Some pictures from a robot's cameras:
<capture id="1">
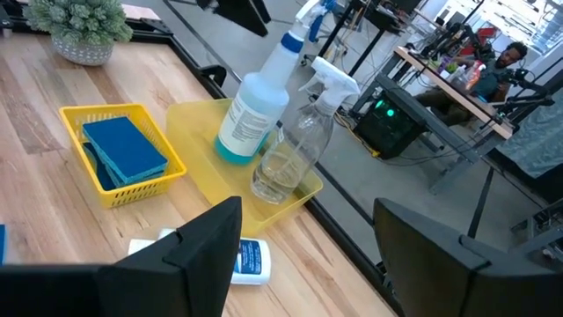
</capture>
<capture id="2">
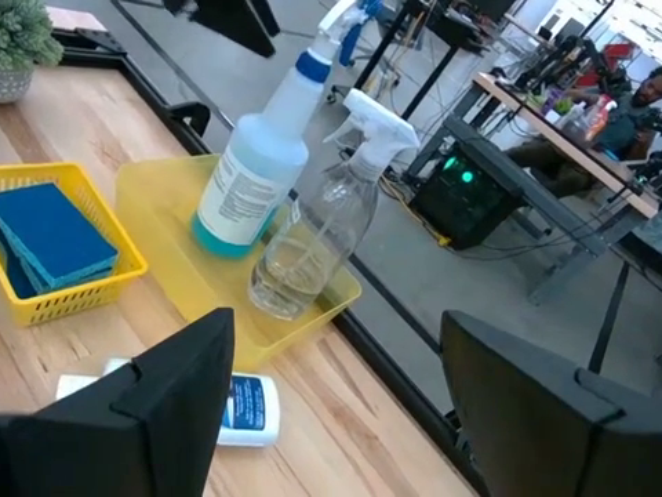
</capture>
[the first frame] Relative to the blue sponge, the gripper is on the right.
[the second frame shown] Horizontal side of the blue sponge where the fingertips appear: right
